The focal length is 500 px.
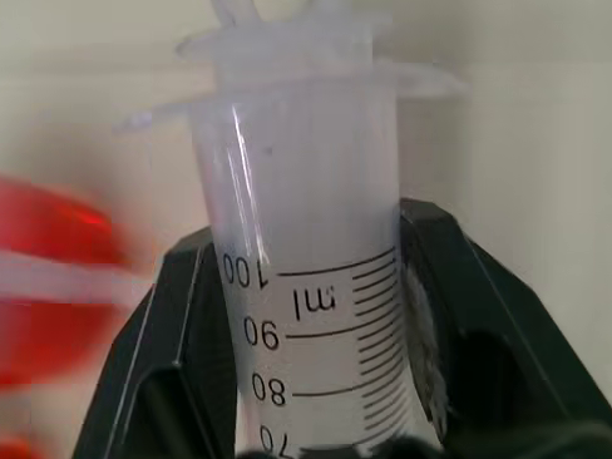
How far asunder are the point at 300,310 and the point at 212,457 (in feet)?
0.078

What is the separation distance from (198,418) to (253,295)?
0.068 ft

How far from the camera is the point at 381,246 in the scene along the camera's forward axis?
0.080 meters

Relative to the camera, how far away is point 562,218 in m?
0.125

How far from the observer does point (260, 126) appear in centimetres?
7.1

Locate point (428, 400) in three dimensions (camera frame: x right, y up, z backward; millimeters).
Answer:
(19, -26, -79)

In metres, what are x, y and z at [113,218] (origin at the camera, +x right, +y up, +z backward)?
(-0.059, 0.003, -0.149)

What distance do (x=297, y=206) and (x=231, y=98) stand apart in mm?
19

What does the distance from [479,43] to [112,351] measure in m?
0.124

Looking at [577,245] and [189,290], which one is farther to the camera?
[577,245]

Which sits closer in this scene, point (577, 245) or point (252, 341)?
point (252, 341)

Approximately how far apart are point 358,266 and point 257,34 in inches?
1.51

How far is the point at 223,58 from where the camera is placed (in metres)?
0.074

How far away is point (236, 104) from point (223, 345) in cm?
3.7

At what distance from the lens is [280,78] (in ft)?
0.240

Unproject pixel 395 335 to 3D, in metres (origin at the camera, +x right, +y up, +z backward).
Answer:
(0.015, -0.017, -0.085)

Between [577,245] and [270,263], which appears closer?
[270,263]

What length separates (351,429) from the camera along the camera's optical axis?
3.32 inches

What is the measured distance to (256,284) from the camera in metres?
0.078

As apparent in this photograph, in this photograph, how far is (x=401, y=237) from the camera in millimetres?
84

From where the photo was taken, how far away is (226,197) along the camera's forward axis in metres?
0.076
